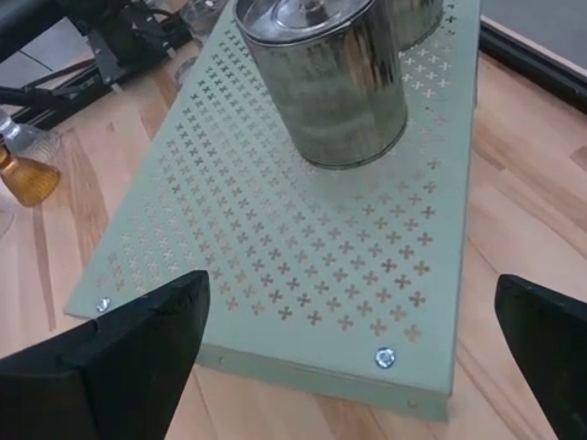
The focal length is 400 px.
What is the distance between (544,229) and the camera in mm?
326

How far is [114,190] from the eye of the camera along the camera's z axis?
0.541 m

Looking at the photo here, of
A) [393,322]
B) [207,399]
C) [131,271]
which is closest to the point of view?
[393,322]

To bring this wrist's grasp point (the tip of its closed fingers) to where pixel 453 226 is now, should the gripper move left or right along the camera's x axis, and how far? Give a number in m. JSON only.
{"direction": "right", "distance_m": 0.063}

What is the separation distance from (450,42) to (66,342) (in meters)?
0.278

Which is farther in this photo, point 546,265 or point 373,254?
point 546,265

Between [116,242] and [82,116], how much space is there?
1.611 feet

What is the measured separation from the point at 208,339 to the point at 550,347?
0.549ft

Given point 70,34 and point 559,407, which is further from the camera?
point 70,34

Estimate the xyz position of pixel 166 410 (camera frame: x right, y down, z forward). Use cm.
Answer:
(-2.7, 4.0, 8.5)

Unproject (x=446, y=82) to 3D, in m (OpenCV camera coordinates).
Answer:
(0.097, -0.087, 0.243)

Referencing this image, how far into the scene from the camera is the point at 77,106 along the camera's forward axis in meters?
0.675

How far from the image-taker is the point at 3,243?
22.04 inches

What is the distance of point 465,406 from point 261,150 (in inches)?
9.29

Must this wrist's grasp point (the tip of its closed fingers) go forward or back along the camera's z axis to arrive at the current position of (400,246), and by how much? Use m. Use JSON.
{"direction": "forward", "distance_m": 0.090}

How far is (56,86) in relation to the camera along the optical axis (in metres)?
0.697

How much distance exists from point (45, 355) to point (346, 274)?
153mm

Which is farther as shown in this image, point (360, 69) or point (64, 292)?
point (64, 292)

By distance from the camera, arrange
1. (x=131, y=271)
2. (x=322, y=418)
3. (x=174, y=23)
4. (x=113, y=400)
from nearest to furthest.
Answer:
(x=113, y=400) < (x=131, y=271) < (x=322, y=418) < (x=174, y=23)

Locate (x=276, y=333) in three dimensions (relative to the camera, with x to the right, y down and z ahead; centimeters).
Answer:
(-0.8, 5.7, 19.9)

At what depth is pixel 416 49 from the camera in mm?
269

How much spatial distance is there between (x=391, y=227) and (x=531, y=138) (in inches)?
10.26

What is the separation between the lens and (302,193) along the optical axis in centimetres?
23.6

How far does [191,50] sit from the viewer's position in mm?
660

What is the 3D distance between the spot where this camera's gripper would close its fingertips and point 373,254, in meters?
0.097

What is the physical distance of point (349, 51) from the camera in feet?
0.577

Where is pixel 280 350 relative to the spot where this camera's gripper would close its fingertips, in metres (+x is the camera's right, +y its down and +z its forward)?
(-0.023, 0.045, 0.086)
